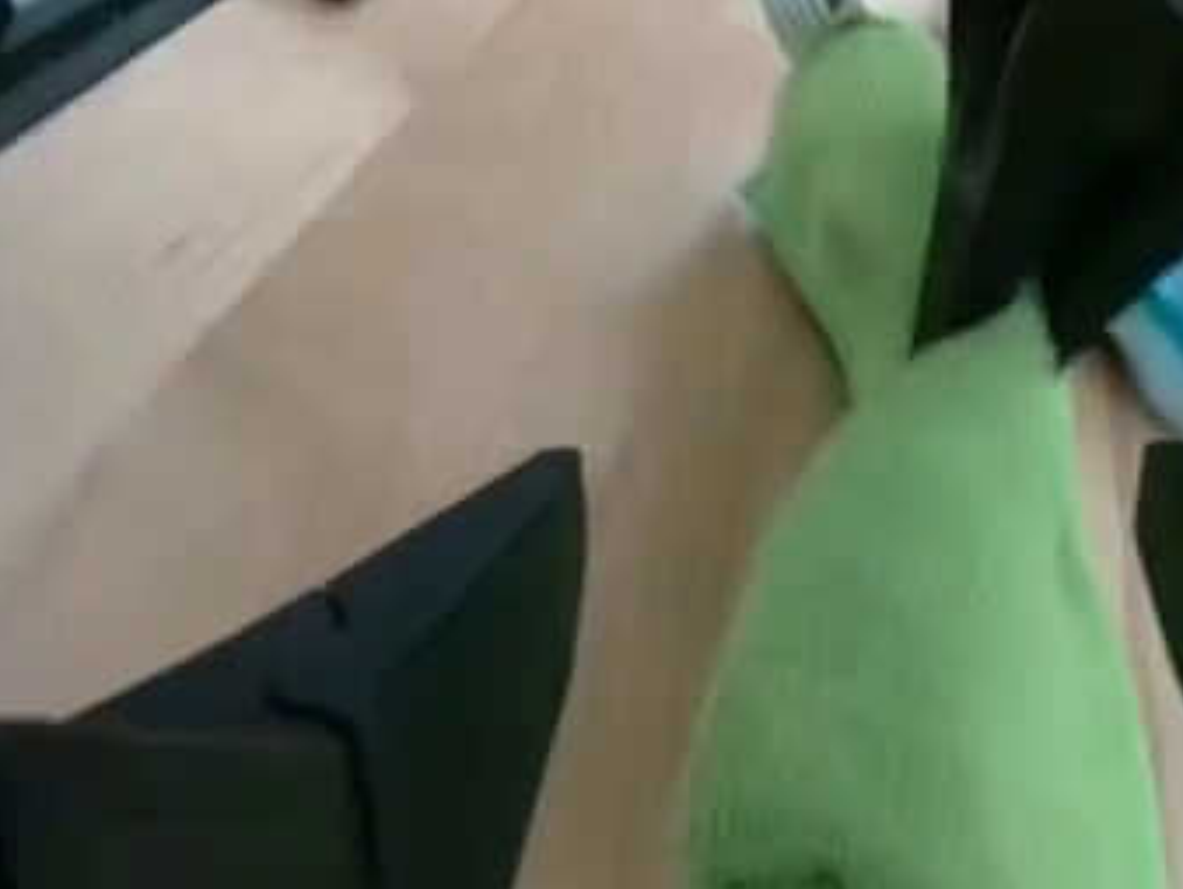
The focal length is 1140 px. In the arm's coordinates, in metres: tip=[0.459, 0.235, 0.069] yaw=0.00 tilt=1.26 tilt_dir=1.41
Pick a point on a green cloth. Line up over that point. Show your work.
Green cloth: at (922, 757)
Where the gripper would land: (575, 810)
Offset right in the picture ≈ 0.026 m
Offset up in the picture ≈ -0.006 m (measured in the arm's xy plane; from this camera angle, the point appears above the landing spot)
Picture right, in the arm's axes = (cos(yaw), sin(yaw)) = (cos(0.00), sin(0.00)) = (1.000, 0.000)
Picture up, in the arm's axes = (-sin(yaw), cos(yaw)) = (0.000, 1.000)
Move = offset right × picture right + offset up × picture up = 0.026 × (1.000, 0.000) + (-0.006) × (0.000, 1.000) = (0.026, -0.006) m
New position = tip + move = (0.459, 0.235) + (0.026, -0.006) = (0.485, 0.229) m
Distance to move = √(0.026² + (-0.006)²) = 0.027 m
Lined up to begin with (within 0.02 m)? 0.027 ≥ 0.02, so no
